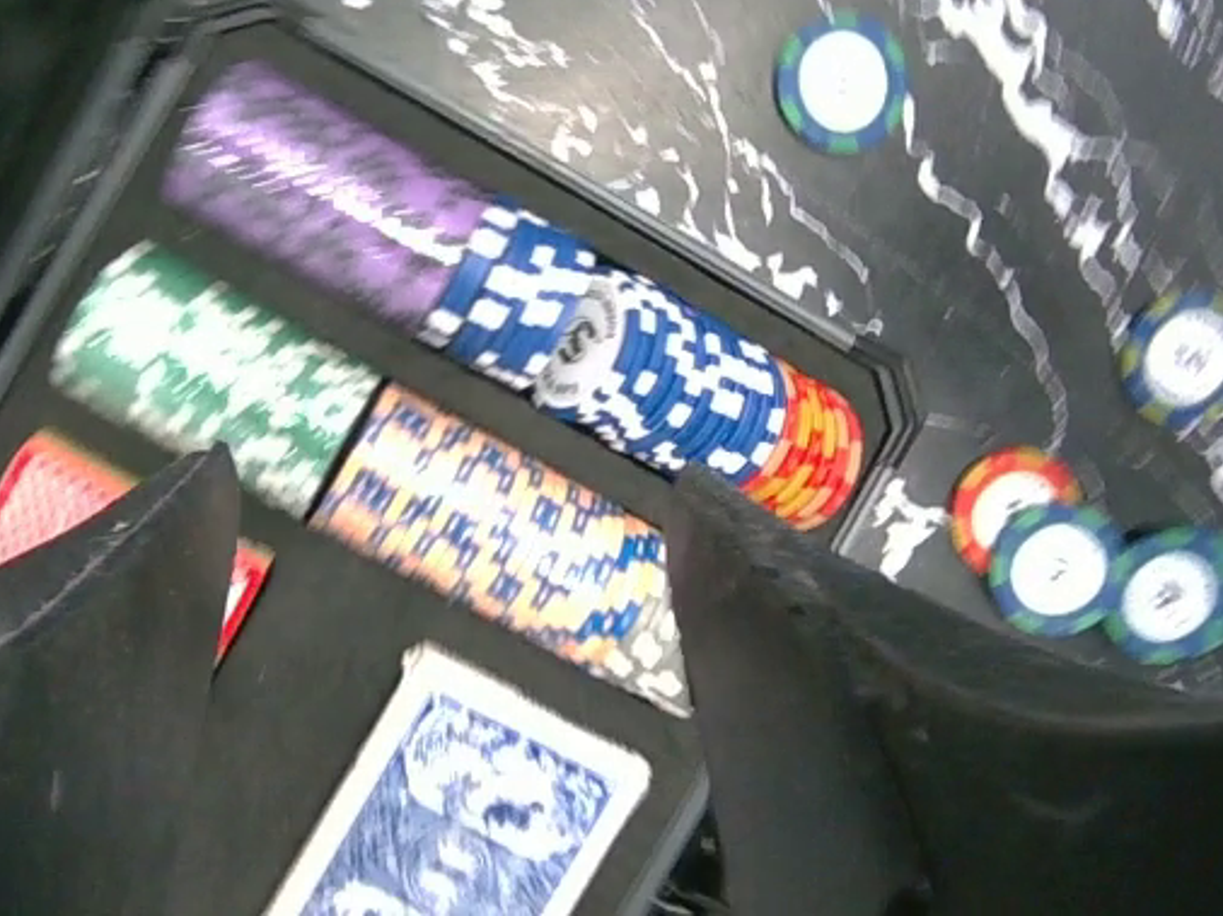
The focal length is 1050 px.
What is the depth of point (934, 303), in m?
0.316
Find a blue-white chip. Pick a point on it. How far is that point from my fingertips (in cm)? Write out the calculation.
Where the fingertips would meet: pixel (442, 471), depth ≈ 14.9 cm
Blue-white chip: pixel (837, 59), depth ≈ 30.9 cm
Forward = object depth - fingertip depth = 30.9 - 14.9 = 16.0 cm
Right of the fingertips ≈ 11.5 cm
Down from the fingertips ≈ -10.3 cm
Straight-line distance = √(forward² + right² + down²) = √(16.0² + 11.5² + (-10.3)²) = 22.2 cm
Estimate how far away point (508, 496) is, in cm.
24.4
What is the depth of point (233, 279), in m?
0.253
